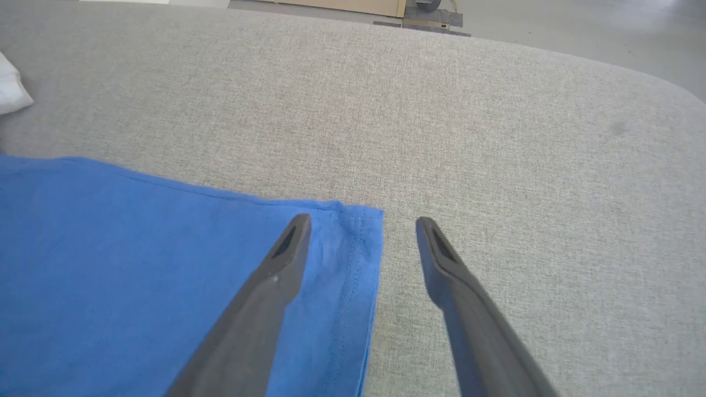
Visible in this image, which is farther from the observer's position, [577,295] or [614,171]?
[614,171]

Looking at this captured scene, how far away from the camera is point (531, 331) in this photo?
152 mm

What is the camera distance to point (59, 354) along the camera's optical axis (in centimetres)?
13.7

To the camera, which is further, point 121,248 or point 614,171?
point 614,171

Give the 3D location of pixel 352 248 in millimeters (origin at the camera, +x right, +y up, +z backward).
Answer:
(-1, -30, -158)

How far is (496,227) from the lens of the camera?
6.75 inches

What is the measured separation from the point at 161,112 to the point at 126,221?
82mm

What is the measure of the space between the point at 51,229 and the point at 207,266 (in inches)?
4.20

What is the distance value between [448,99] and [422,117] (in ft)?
0.091

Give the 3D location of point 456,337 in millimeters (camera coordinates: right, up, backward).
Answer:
(27, -37, -71)

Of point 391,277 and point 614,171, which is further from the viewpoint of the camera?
point 614,171

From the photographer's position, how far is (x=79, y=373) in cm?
13.4

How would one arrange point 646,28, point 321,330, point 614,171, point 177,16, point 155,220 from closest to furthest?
point 321,330 → point 155,220 → point 614,171 → point 177,16 → point 646,28

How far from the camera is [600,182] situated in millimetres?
188

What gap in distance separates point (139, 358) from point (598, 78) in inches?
15.20

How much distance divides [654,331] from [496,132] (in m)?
0.158

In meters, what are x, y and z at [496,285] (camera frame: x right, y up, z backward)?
(0.084, -0.053, -0.159)

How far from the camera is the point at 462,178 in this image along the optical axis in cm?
18.2

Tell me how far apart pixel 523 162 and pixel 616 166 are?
0.074 m

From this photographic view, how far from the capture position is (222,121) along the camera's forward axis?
192 mm

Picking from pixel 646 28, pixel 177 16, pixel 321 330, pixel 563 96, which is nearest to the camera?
pixel 321 330

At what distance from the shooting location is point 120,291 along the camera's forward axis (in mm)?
152

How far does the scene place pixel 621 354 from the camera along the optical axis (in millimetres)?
152
